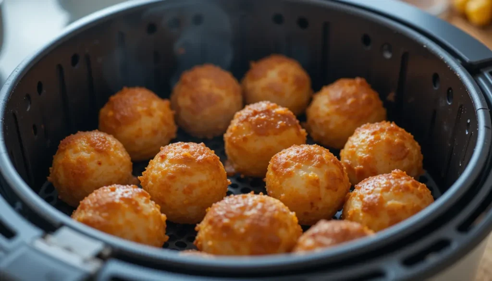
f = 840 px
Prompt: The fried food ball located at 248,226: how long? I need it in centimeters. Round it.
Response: approx. 4 cm

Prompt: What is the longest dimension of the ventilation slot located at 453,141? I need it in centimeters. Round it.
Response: approx. 4 cm

